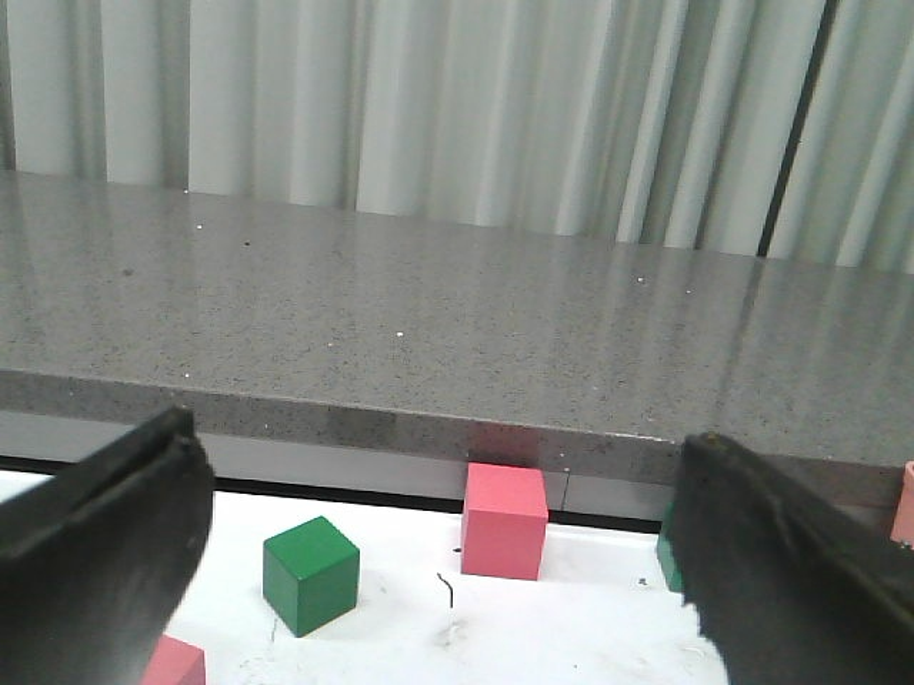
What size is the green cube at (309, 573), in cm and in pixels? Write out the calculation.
Real span ≈ 7.1 cm
Opposite edges: (266, 597), (357, 548)
Span in the image = √((357 - 266)² + (597 - 548)²) = 103 px
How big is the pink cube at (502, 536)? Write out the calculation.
Real span ≈ 8.1 cm
Opposite edges: (499, 575), (510, 467)
Span in the image = √((510 - 499)² + (575 - 467)²) = 109 px
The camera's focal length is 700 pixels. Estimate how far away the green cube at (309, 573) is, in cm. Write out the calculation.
Distance = focal length · real span / span in the image = 700 · 7.1 / 103 = 48.3 cm
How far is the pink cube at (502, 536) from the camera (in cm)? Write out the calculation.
Distance = focal length · real span / span in the image = 700 · 8.1 / 109 = 52.0 cm
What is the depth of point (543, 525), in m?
0.517
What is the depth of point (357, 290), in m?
0.806
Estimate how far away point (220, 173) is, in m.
1.139
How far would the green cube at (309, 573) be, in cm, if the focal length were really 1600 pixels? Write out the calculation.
Distance = focal length · real span / span in the image = 1600 · 7.1 / 103 = 110.3 cm
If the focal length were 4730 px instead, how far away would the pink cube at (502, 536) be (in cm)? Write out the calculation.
Distance = focal length · real span / span in the image = 4730 · 8.1 / 109 = 351.5 cm
